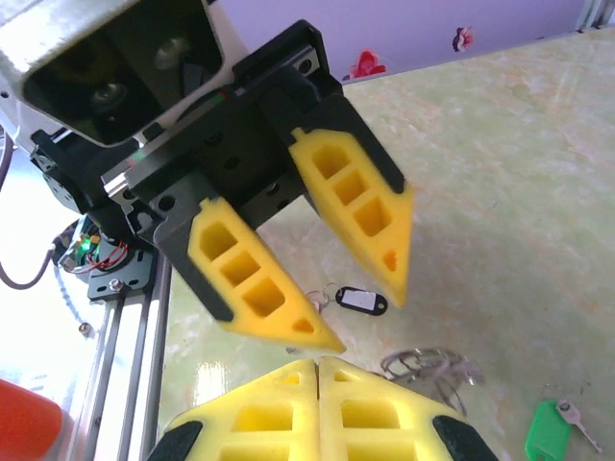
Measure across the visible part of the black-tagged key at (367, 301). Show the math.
True size ≈ 4.8 cm
Opposite edges: (336, 293), (387, 307)
Apparent size = √((387 - 336)² + (307 - 293)²) = 53 px
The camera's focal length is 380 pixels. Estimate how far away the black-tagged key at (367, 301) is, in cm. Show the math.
Distance from the camera = focal length · true size / apparent size = 380 · 4.8 / 53 = 34.4 cm
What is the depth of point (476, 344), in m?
0.310
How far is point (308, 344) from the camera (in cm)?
11.6
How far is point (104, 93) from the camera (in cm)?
9.1
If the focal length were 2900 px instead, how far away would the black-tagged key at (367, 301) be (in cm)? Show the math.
Distance from the camera = focal length · true size / apparent size = 2900 · 4.8 / 53 = 262.6 cm
